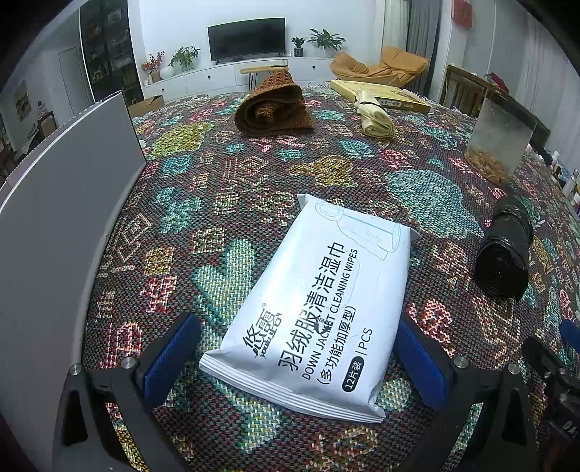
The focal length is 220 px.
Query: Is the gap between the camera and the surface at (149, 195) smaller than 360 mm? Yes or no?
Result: yes
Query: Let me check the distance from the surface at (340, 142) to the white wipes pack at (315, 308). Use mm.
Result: 197 mm
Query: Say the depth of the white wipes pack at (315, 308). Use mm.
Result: 91 mm
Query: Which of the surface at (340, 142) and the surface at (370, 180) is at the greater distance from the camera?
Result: the surface at (340, 142)
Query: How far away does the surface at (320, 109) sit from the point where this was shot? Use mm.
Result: 292 mm
